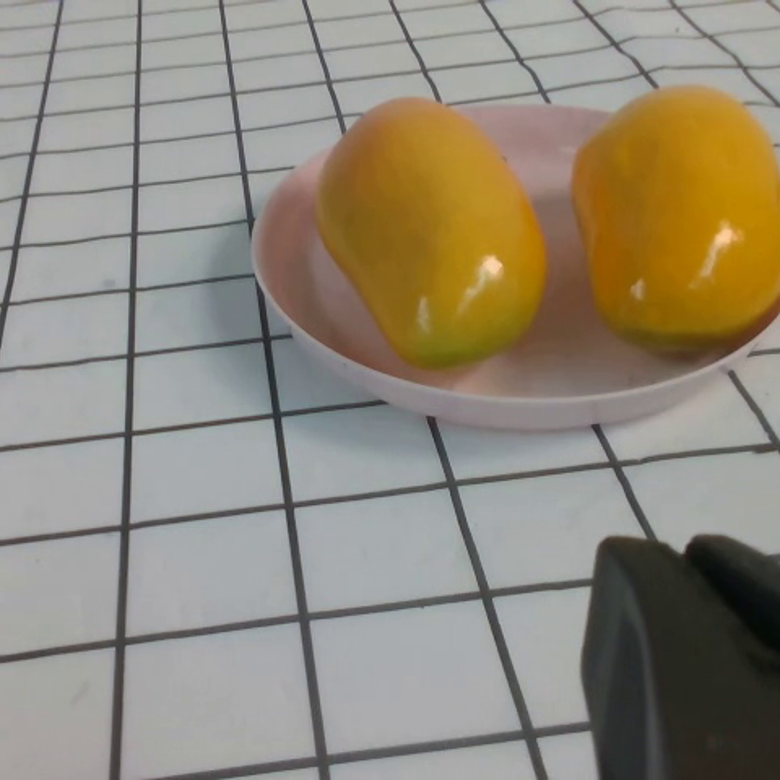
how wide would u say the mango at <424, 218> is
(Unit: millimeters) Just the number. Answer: 60
